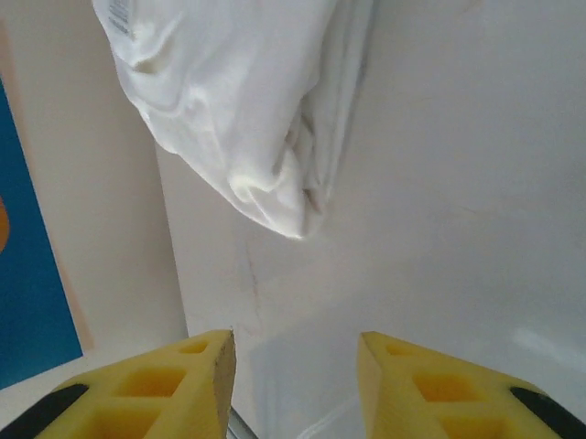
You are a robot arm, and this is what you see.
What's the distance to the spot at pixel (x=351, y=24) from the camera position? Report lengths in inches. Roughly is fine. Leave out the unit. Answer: 6
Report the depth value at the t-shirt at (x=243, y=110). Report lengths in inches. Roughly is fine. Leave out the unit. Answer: 6
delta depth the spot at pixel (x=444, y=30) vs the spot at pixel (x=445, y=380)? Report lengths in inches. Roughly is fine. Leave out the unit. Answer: 2
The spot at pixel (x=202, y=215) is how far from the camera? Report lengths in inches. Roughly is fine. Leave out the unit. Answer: 14
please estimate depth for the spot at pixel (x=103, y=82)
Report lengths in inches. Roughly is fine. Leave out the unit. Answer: 17
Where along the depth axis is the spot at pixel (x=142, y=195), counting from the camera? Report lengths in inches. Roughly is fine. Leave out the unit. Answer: 19
